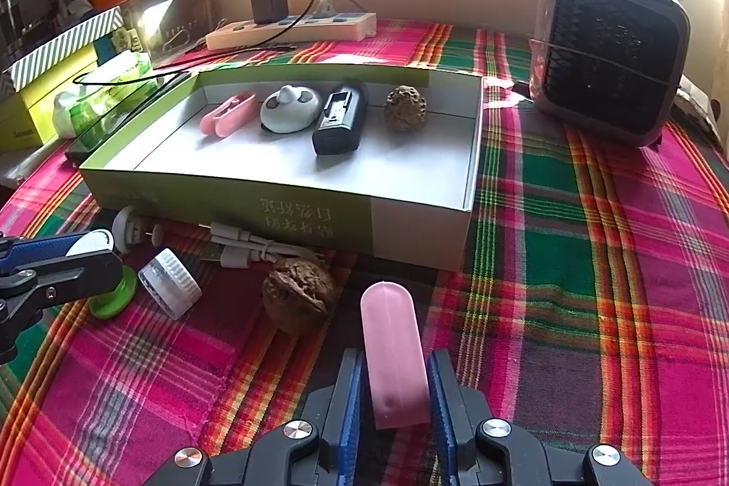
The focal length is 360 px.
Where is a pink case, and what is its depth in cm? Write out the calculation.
Pixel: (389, 321)
Endpoints: (383, 281), (404, 426)
Size in pixels = √((404 − 383)² + (426 − 281)²) = 147 px
Actual size ≈ 4.7 cm
Depth = focal length × actual size / size in pixels = 360 × 4.7 / 147 = 11.5 cm
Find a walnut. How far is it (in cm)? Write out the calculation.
Pixel: (300, 292)
Endpoints: (280, 329), (314, 262)
Size in pixels = √((314 − 280)² + (329 − 262)²) = 75 px
Actual size ≈ 2.8 cm
Depth = focal length × actual size / size in pixels = 360 × 2.8 / 75 = 13.4 cm
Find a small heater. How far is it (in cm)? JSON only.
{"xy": [611, 40], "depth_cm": 17.7}
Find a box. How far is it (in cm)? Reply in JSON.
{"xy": [392, 199], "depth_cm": 13.1}
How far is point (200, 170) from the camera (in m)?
0.208
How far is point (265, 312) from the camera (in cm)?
14.4
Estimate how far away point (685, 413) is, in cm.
10.7
